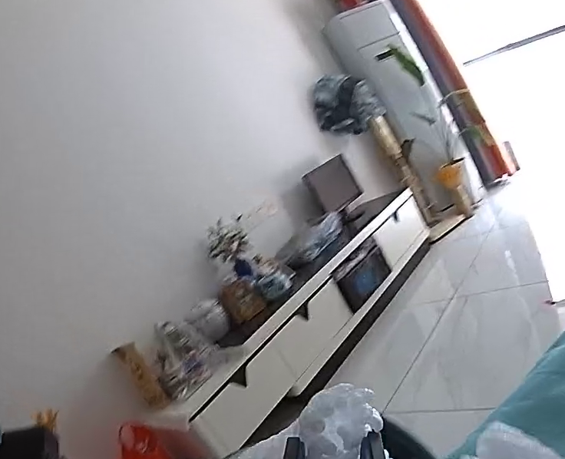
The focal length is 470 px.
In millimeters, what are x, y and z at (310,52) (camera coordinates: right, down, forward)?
(171, -1281, 3230)

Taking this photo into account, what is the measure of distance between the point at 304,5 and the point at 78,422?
317.4cm

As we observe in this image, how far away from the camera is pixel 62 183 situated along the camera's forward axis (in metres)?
1.835

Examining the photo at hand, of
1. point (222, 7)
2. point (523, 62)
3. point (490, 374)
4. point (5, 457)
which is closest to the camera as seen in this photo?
point (5, 457)

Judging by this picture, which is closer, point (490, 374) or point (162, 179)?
point (490, 374)

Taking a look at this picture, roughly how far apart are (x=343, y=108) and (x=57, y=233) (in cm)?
200.5

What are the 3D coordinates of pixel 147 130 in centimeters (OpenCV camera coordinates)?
(-64.1, -49.4, 217.7)

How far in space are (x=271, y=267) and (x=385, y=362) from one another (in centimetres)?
71.3

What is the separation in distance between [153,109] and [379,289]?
1460mm

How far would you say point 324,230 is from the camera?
2.510 meters

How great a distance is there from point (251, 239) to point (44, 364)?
3.908 ft

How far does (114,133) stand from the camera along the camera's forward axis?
2060mm

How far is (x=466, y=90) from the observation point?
3251 mm

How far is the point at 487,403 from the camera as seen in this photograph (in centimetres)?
130.1

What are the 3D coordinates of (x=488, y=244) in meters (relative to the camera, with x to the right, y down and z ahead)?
(1.142, 0.050, 2.472)

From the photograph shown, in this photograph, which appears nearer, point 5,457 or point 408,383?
point 5,457

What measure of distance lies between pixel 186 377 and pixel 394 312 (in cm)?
111.3

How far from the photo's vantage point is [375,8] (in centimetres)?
313.1

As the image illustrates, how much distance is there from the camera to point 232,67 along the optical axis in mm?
2670

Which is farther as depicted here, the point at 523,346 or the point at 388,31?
the point at 388,31

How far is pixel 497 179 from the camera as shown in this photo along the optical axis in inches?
133.42

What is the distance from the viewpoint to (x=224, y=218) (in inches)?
90.94

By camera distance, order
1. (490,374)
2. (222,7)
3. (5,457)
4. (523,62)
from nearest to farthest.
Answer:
(5,457) < (490,374) < (222,7) < (523,62)
